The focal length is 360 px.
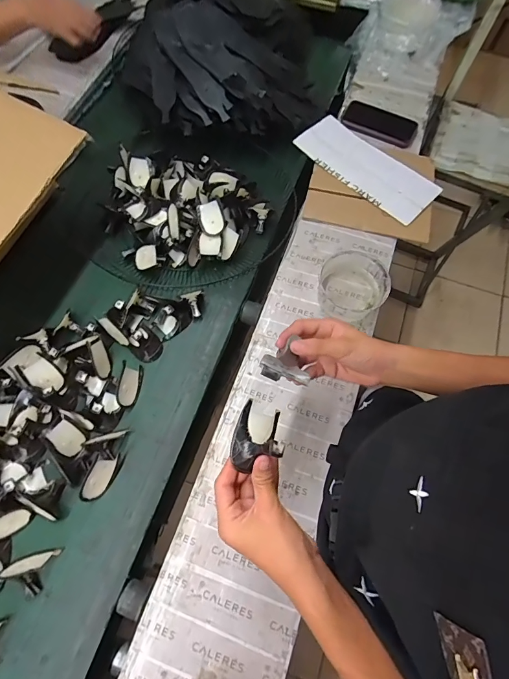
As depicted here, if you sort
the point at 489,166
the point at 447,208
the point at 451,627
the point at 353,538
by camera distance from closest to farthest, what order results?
the point at 451,627, the point at 353,538, the point at 489,166, the point at 447,208

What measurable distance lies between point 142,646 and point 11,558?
222 mm

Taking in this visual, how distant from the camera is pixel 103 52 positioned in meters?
0.951

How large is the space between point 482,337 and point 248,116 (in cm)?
140.3

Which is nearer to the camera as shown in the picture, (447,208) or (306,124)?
(306,124)

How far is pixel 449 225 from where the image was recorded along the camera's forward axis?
1480mm

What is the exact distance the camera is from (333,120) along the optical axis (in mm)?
783

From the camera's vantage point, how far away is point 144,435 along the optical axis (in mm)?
573

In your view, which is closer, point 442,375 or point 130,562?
point 442,375

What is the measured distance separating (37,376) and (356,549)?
0.516 m

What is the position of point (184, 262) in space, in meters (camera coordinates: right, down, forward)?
(-0.132, -0.147, 0.689)

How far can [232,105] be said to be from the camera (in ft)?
2.448

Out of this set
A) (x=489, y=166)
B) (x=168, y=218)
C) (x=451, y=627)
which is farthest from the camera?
(x=489, y=166)

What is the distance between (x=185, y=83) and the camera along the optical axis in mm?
740

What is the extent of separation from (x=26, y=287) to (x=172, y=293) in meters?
0.286

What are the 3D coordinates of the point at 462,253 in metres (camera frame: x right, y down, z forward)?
(0.933, -0.385, 1.629)

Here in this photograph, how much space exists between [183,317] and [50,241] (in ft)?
0.941

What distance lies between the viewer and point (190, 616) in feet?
1.568

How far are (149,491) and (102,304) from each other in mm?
337

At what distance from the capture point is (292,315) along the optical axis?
643 mm

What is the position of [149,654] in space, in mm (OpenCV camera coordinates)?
(-133, 399, 461)

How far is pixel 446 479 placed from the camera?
294 mm

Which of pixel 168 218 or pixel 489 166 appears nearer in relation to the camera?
pixel 168 218
